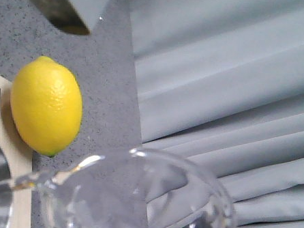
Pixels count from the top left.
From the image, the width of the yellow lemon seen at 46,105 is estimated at 6.5 cm.
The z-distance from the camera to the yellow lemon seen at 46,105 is 28.0 cm.
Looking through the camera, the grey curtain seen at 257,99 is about 59.0 cm away.
